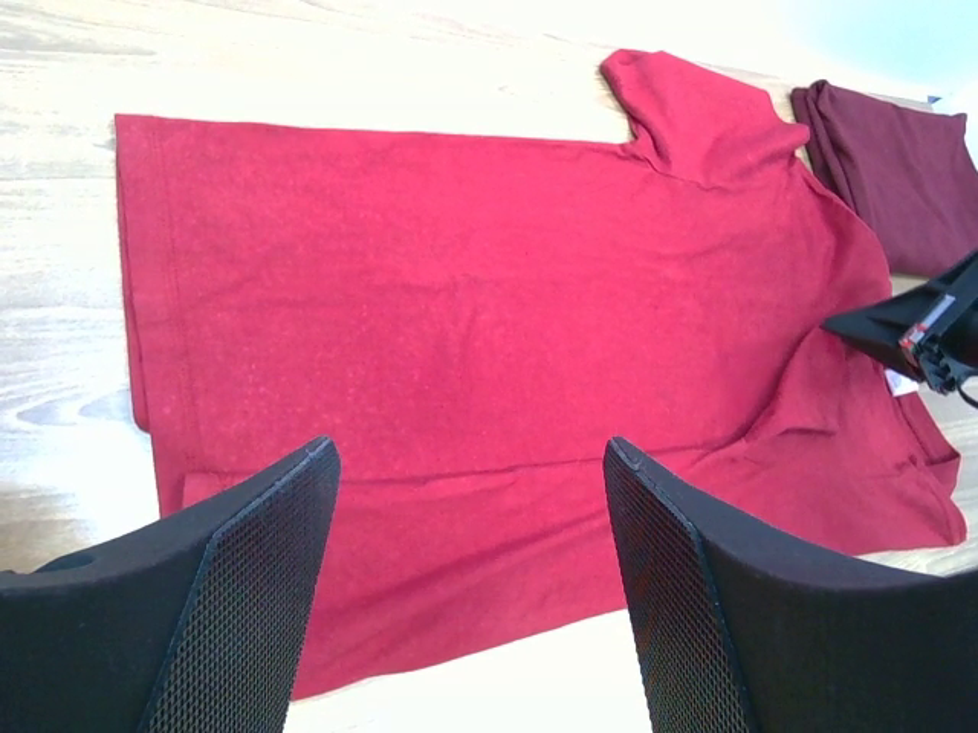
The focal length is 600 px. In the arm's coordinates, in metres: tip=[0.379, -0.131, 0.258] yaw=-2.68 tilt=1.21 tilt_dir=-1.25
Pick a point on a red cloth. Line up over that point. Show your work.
Red cloth: pixel (463, 306)
Going straight down, the gripper lands at: (342, 518)
Error right in the picture: about 0.073 m
Error up in the picture: about 0.150 m
Picture right, in the arm's axes = (cos(yaw), sin(yaw)) = (cos(-2.68), sin(-2.68)) = (-0.895, -0.445)
Picture up, in the arm's axes = (-sin(yaw), cos(yaw)) = (0.445, -0.895)
Move = error right * picture right + error up * picture up = 0.073 * (-0.895, -0.445) + 0.150 * (0.445, -0.895) = (0.001, -0.167) m
Goal = tip + move = (0.379, -0.131) + (0.001, -0.167) = (0.380, -0.298) m
Length of the move = sqrt(0.001^2 + (-0.167)^2) = 0.167 m
Already lined up (within 0.02 m)? 0.167 >= 0.02, so no
